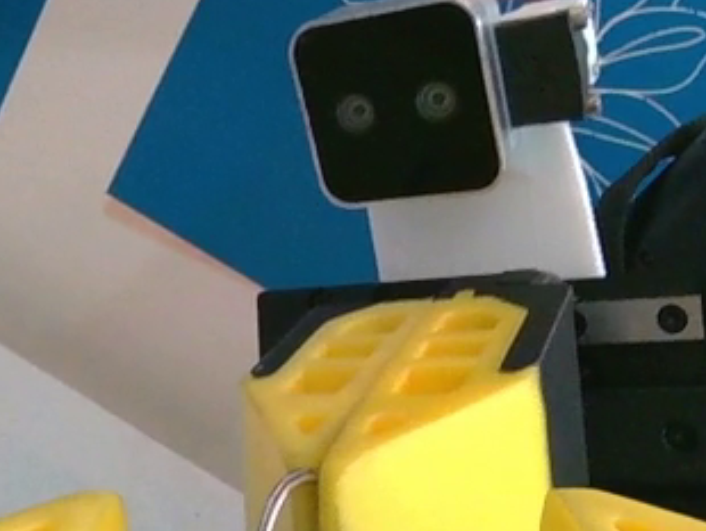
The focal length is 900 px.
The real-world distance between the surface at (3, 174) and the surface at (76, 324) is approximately 14.0 cm.
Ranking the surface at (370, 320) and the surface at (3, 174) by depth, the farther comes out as the surface at (3, 174).
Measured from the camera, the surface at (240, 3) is 66.1 cm away.
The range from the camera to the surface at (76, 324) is 75.5 cm.
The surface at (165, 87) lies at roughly 68.8 cm from the camera.
